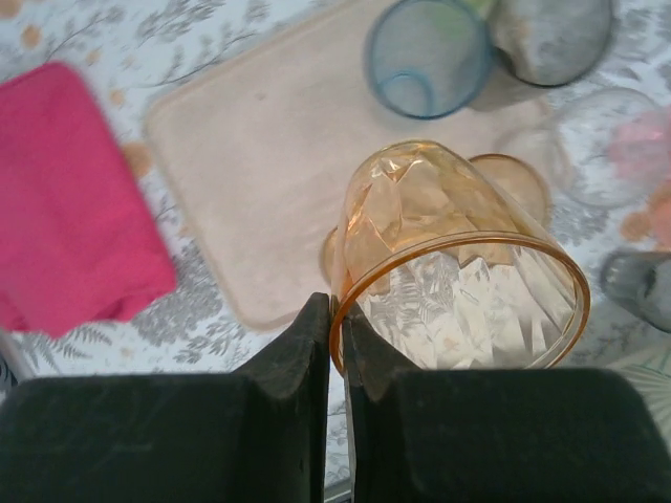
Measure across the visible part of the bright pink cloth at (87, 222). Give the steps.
Real size ≈ 23.8 cm
Endpoints: (87, 90), (87, 321)
Apparent size = 321 − 90 = 231 px
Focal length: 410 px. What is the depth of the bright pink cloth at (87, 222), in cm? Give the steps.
Distance from the camera = focal length × real size / apparent size = 410 × 23.8 / 231 = 42.2 cm
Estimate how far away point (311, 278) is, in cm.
44.4
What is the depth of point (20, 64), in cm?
43.1
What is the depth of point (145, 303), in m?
0.440
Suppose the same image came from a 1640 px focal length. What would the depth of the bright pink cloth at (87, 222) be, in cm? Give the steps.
Distance from the camera = focal length × real size / apparent size = 1640 × 23.8 / 231 = 169.0 cm
